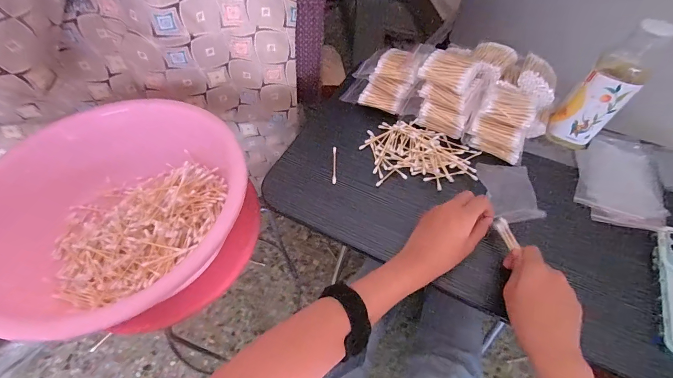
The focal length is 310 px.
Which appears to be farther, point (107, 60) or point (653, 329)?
point (107, 60)

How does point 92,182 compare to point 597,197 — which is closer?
point 597,197

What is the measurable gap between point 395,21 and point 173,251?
1103mm

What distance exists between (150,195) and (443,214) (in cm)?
43.0

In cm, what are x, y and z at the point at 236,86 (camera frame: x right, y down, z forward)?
(-19.5, -20.0, 60.2)

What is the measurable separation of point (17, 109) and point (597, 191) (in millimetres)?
994

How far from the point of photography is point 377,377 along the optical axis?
72.6cm

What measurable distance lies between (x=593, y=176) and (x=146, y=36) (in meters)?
0.691

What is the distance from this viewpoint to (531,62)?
0.470m

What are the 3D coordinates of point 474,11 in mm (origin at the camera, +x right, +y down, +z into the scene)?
(461, -596, 1040)

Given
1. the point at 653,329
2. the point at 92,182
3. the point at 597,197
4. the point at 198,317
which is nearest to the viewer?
the point at 653,329

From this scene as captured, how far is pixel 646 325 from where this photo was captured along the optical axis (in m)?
0.347

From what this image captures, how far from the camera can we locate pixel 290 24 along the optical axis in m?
0.519

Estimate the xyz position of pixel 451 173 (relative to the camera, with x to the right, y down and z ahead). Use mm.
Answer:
(170, -23, 459)

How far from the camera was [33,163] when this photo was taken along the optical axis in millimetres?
439

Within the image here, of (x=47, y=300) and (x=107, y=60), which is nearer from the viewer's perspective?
(x=47, y=300)

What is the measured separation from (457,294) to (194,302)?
350 mm

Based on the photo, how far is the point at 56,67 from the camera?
49.8cm

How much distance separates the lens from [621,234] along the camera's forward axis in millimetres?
406

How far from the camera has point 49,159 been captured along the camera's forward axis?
0.451 m

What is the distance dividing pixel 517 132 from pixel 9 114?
921mm

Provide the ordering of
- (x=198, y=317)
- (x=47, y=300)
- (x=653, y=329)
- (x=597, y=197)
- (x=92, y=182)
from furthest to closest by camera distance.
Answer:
(x=198, y=317), (x=92, y=182), (x=597, y=197), (x=47, y=300), (x=653, y=329)

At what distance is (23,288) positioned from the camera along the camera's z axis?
0.383 m
